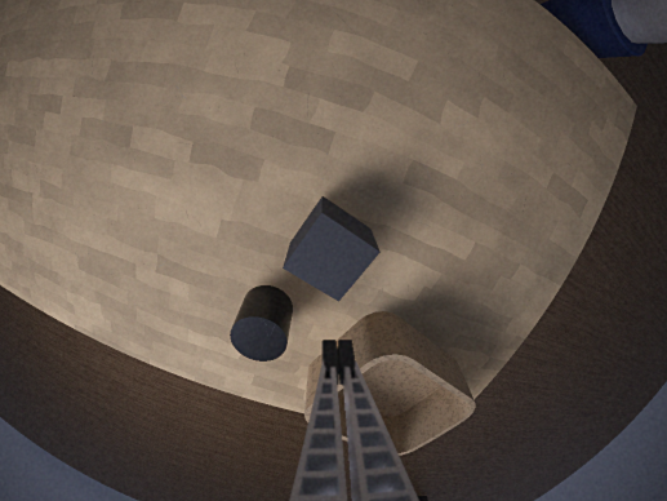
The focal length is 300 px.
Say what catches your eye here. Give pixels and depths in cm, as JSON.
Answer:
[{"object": "cylinder", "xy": [262, 324], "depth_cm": 22.9}, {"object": "block", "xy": [330, 249], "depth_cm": 20.6}, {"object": "bin", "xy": [399, 384], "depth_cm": 32.6}]

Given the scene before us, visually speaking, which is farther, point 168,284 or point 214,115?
point 168,284

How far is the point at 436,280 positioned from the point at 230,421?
1617 millimetres

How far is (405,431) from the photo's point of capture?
32.2 cm

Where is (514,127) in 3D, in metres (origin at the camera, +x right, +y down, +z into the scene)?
(0.158, -0.109, 0.216)

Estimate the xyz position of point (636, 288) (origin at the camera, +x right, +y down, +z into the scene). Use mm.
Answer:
(1827, 177, 1141)

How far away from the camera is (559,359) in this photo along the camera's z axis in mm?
1306

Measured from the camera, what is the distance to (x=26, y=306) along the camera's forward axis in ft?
3.632

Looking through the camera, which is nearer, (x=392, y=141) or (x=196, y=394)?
(x=392, y=141)

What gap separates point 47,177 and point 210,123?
0.699ft

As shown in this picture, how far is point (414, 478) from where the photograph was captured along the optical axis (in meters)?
1.779

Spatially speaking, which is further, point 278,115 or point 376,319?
point 376,319

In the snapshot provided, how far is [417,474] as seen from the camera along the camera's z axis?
1749 millimetres

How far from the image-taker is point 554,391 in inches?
56.39

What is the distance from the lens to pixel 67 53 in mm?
166

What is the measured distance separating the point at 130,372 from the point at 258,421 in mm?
765

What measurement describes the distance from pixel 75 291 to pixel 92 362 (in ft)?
5.182

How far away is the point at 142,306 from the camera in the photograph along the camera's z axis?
0.920 ft
